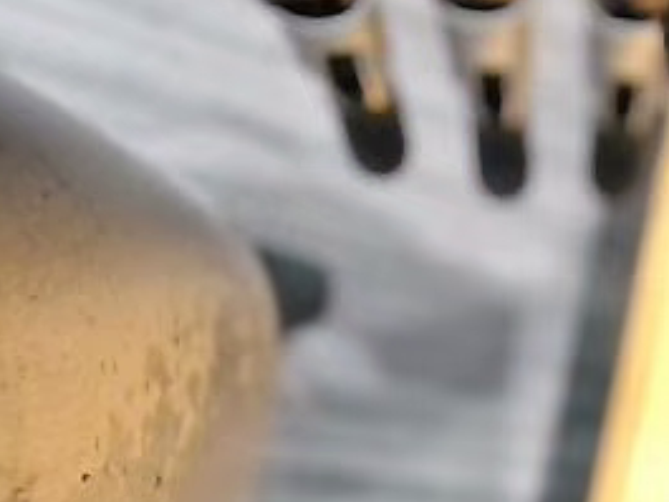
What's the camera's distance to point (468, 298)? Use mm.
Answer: About 613 mm.
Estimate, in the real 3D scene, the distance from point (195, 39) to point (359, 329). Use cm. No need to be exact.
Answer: I get 23 cm.
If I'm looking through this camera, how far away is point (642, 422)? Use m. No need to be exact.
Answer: I'd say 0.44 m.
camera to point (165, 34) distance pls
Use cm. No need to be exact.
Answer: Looks like 59 cm.
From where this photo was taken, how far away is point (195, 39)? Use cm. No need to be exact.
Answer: The camera is 60 cm from point (195, 39).
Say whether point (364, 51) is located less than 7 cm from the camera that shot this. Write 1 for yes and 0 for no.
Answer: 0
